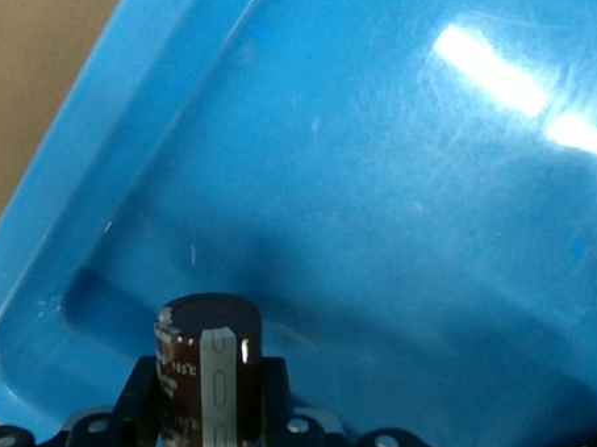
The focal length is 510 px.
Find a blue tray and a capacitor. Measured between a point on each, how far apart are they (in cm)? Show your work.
Blue tray: pixel (364, 113), depth ≈ 14.6 cm
Capacitor: pixel (207, 331), depth ≈ 13.3 cm
Offset in the image plane ≈ 7.4 cm
Depth offset = 14.6 − 13.3 = 1.3 cm
Straight-line distance = √(offset in the image plane² + depth offset²) = √(7.4² + 1.3²) = 7.5 cm
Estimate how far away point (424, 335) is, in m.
0.17
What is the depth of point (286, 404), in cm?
13.1
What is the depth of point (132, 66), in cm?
11.7
